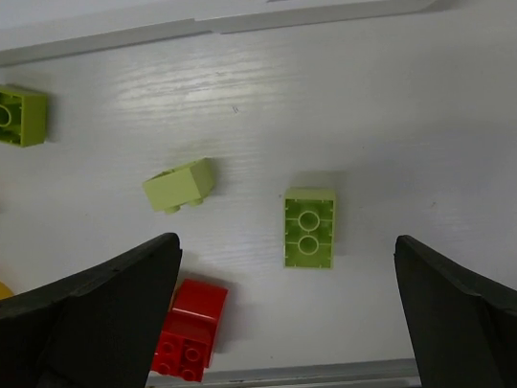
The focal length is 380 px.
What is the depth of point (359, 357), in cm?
28.1
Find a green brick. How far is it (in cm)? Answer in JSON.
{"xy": [310, 229], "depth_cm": 22.9}
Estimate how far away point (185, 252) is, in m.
0.26
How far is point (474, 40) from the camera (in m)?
0.22
